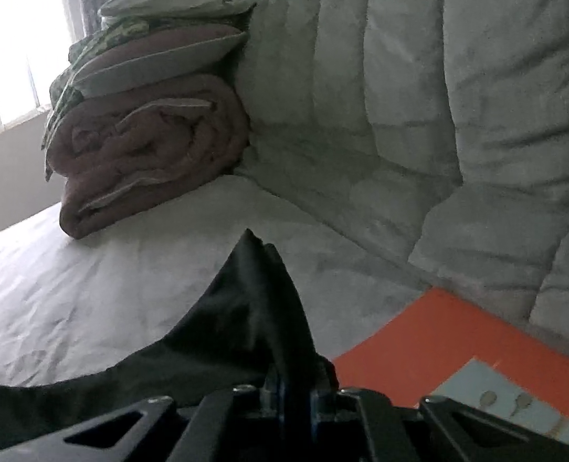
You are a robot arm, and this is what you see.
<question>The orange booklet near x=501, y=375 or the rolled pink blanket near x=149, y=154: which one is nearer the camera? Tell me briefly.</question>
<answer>It's the orange booklet.</answer>
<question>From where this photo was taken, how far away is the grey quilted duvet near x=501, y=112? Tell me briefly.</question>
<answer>It's 27.3 centimetres away.</answer>
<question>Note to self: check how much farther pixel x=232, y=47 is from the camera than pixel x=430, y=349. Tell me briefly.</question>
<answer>Pixel x=232, y=47 is farther by 64.1 centimetres.</answer>
